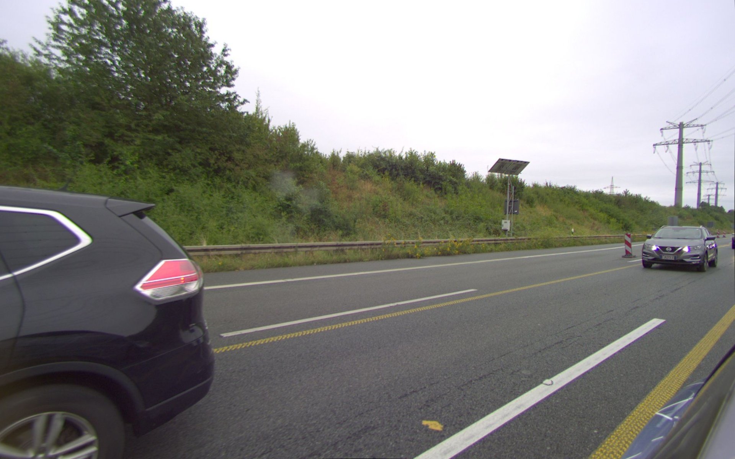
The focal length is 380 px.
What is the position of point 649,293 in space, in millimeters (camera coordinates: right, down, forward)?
(6282, 1454, 8322)

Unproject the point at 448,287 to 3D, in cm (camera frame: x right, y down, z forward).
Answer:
(200, 141, 887)

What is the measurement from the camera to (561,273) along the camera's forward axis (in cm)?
1171

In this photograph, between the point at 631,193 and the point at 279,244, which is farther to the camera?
the point at 631,193

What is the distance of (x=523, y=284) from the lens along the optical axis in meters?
9.56

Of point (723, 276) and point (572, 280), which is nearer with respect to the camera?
point (572, 280)

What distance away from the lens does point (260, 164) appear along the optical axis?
21389mm

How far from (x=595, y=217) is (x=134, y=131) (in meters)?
55.0

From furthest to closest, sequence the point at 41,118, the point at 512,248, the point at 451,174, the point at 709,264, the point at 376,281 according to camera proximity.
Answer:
1. the point at 451,174
2. the point at 512,248
3. the point at 41,118
4. the point at 709,264
5. the point at 376,281

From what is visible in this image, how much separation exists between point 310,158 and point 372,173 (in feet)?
20.8

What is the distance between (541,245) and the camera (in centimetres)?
2582

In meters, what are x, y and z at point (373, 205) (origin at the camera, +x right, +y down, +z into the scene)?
(0.71, -1.24, 24.71)

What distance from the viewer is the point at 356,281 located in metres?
9.74

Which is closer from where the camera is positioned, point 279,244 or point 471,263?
point 279,244

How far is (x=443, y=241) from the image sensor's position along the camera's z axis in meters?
18.9

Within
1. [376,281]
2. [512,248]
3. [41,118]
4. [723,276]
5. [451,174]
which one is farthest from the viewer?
[451,174]

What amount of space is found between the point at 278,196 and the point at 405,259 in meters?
6.94

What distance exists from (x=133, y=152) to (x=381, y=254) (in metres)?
11.8

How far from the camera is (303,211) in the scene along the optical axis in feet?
62.9

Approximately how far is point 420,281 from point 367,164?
2063cm

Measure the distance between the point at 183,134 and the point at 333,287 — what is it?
13582 millimetres

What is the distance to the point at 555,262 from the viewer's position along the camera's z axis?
15.3 meters

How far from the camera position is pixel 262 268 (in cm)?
1227
